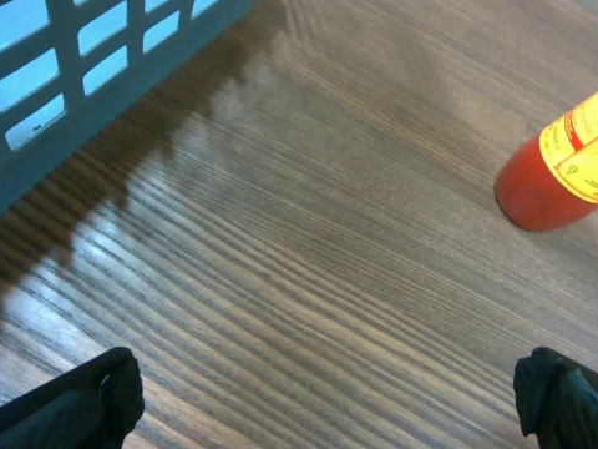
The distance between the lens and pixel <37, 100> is 5.9 in.
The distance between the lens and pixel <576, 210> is 9.3 in.
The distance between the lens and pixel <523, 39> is 15.7 in.
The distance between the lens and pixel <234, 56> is 10.9 in.
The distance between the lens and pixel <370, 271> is 8.9 in.
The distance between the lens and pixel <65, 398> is 2.9 in.
